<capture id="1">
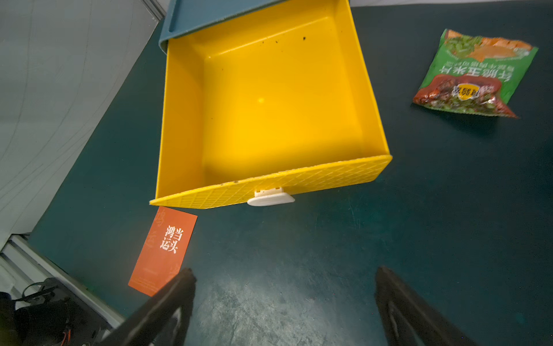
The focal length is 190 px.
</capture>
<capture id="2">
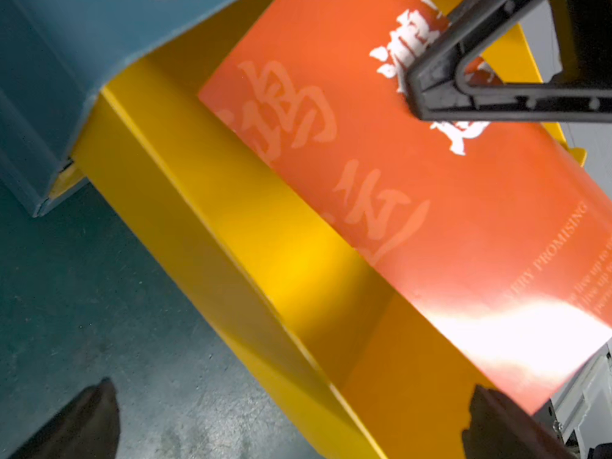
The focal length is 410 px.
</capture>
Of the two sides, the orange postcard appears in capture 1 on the left.
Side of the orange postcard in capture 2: right.
